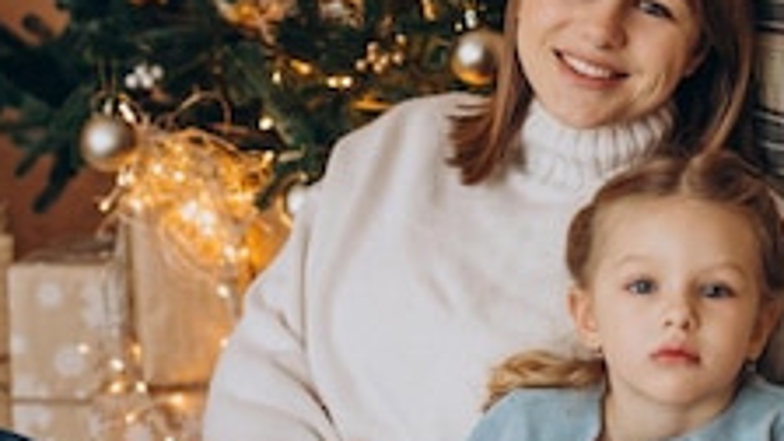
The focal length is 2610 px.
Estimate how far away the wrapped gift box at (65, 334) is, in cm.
331.2
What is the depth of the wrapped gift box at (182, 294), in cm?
326.8
